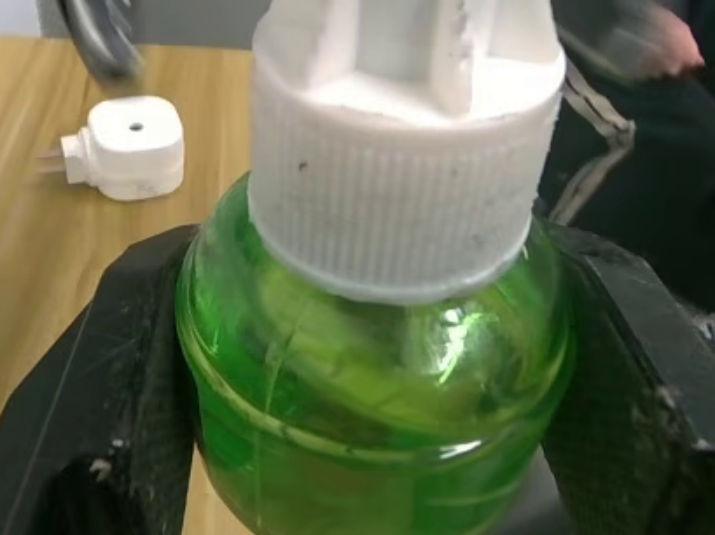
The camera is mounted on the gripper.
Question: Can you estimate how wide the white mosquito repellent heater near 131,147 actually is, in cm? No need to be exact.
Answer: 7 centimetres.

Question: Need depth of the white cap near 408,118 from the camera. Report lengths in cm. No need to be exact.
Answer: 5 centimetres.

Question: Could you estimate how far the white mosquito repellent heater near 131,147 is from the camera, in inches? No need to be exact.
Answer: 15 inches.

